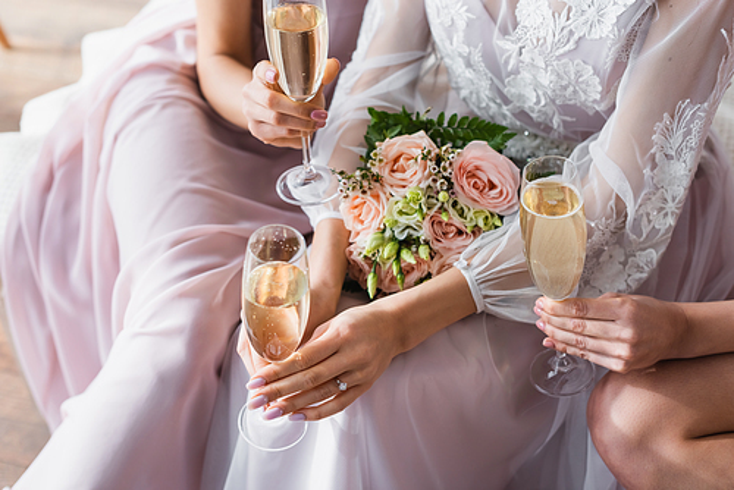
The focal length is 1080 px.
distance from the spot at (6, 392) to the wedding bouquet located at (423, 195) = 69 centimeters
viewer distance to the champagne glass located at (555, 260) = 92 centimeters
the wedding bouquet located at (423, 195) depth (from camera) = 101 centimeters
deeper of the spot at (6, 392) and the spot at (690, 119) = the spot at (6, 392)
